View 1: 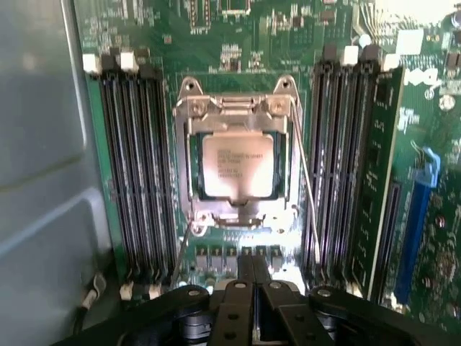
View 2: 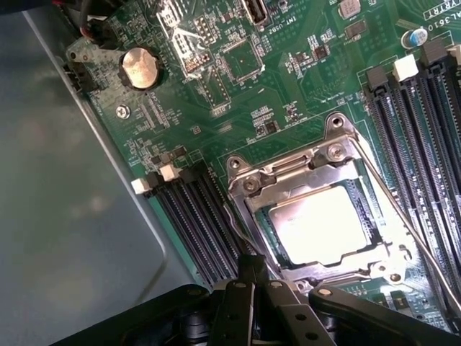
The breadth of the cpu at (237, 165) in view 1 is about 4.3cm.
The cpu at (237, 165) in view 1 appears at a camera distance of 17.2cm.
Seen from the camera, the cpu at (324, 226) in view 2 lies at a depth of 14.9cm.
